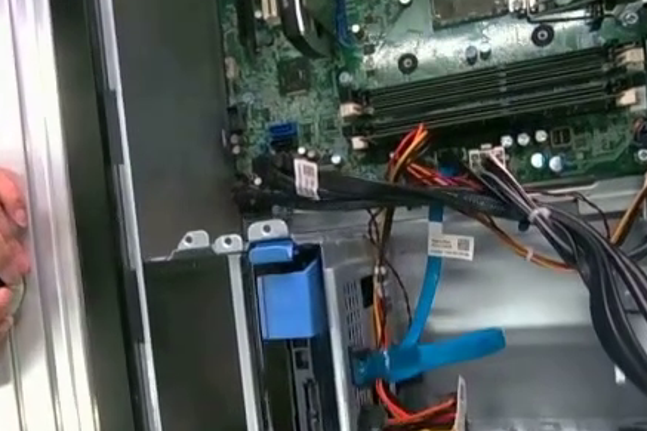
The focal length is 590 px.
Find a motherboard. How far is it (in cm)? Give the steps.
Location: (492, 22)
Edge pixels: (224, 44), (643, 44)
Span in the image = 643 − 224 = 419 px
Real span ≈ 24.5 cm
Depth = focal length × real span ÷ span in the image = 590 × 24.5 ÷ 419 = 34.5 cm
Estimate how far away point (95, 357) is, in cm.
25.1
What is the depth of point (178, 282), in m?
0.318
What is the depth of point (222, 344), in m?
0.360
